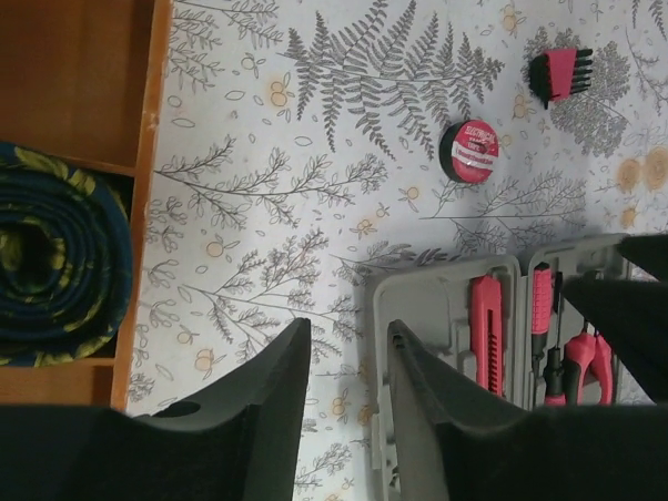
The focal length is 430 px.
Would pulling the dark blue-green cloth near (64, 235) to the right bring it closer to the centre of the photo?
Yes
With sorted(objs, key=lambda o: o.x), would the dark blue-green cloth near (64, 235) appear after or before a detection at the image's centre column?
Before
